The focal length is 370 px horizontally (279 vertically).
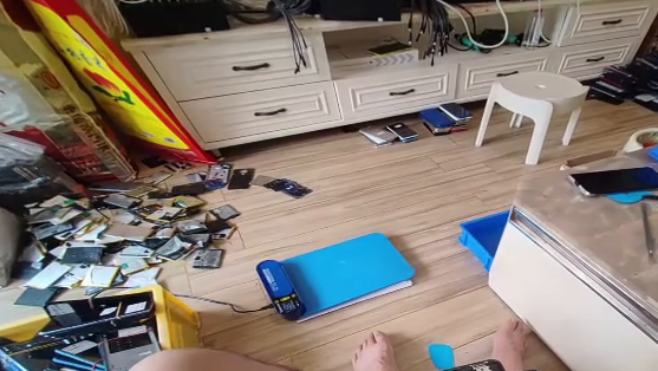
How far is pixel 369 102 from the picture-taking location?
152.0 centimetres

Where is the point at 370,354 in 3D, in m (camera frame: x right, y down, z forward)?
(0.075, 0.462, 0.696)

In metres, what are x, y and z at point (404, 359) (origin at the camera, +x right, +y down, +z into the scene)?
(0.148, 0.492, 0.700)

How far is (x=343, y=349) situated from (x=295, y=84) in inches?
44.19

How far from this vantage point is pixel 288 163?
151.7cm

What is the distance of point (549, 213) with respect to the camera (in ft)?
1.72

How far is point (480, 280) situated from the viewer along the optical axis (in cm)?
86.0

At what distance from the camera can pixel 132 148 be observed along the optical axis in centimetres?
177.3

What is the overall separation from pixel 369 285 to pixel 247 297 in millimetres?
314

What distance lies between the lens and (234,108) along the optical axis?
4.759 ft

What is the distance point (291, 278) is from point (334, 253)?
0.459ft

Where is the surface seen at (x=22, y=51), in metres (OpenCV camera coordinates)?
(-0.698, -0.388, 1.224)

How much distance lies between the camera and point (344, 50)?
154.1cm

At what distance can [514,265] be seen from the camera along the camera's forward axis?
64.0 centimetres

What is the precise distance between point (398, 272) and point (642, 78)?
178.5 centimetres

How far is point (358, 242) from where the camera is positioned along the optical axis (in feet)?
3.29
